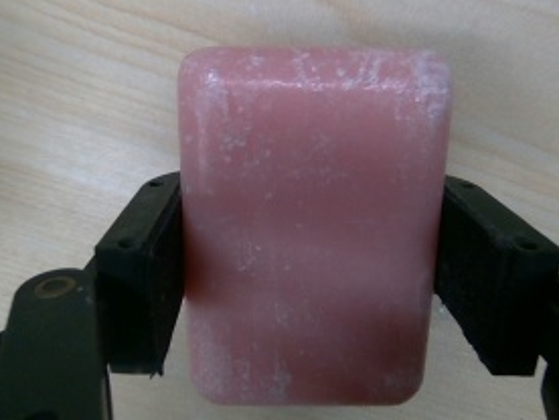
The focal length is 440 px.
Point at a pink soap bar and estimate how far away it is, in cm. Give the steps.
Location: (314, 124)
Opposite edges: (185, 226), (436, 226)
Size in pixels = 436 - 185 = 251 px
Actual size ≈ 4.3 cm
Depth = focal length * actual size / size in pixels = 440 * 4.3 / 251 = 7.5 cm
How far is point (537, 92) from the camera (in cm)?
11.0
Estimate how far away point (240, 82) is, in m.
0.07
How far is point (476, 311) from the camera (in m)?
0.07
